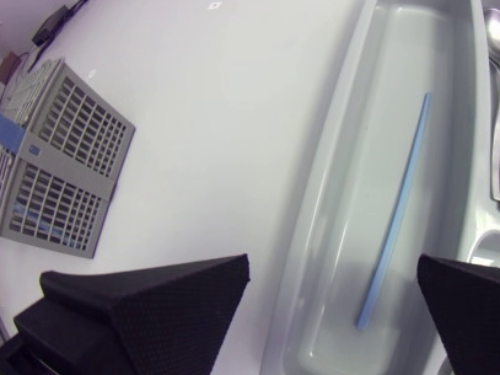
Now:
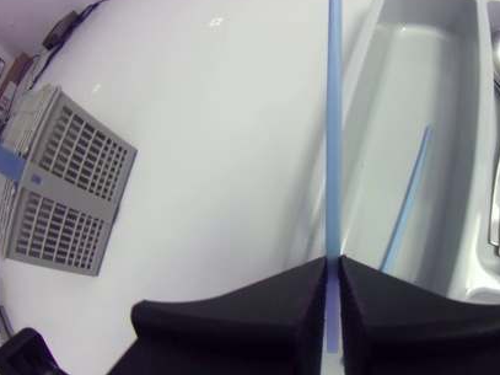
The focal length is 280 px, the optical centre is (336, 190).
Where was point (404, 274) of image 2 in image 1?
[414, 230]
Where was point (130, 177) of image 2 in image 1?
[129, 154]
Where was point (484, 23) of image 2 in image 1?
[477, 3]
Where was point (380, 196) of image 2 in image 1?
[385, 156]
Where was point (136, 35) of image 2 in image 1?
[131, 22]
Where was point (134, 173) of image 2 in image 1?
[132, 151]
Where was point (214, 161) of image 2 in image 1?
[218, 131]
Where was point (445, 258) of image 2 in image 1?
[455, 207]
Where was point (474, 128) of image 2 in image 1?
[473, 88]
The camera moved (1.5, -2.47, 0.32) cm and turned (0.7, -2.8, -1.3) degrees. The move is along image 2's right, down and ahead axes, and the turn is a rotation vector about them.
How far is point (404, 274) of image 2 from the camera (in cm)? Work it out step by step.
Same point in image 1: (414, 230)
Lens distortion: too large to triangulate
Depth ≈ 16.9 cm
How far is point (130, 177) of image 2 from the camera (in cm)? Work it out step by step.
Same point in image 1: (129, 154)
Lens distortion: too large to triangulate
Depth ≈ 22.6 cm
